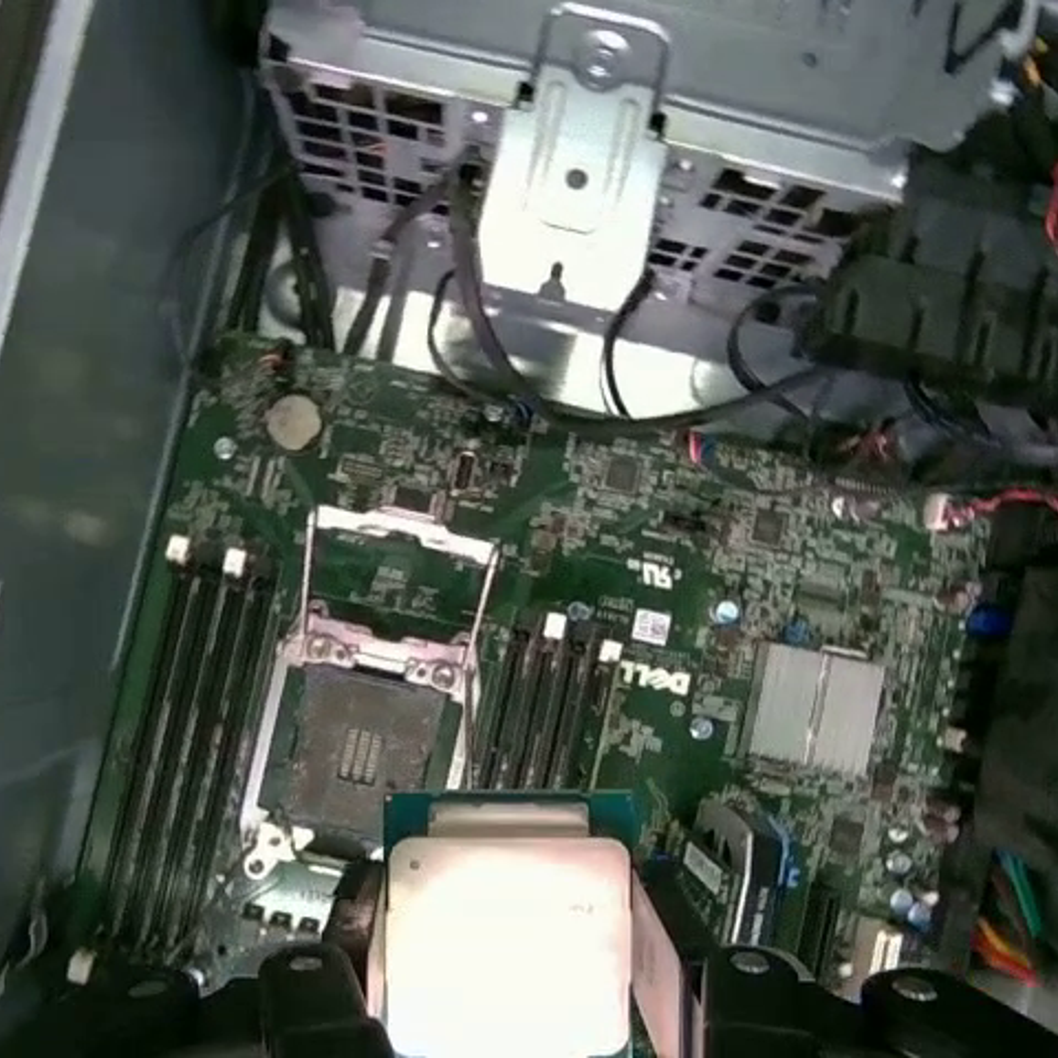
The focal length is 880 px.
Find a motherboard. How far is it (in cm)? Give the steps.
Position in the image: (415, 585)
Opposite edges: (132, 638), (945, 807)
Size in pixels = sqrt((945 - 132)^2 + (807 - 638)^2) = 830 px
True size ≈ 30.4 cm
Distance from the camera = focal length * true size / size in pixels = 880 * 30.4 / 830 = 32.2 cm
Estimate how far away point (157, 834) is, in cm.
31.3
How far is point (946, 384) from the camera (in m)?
0.28
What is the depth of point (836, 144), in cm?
25.3
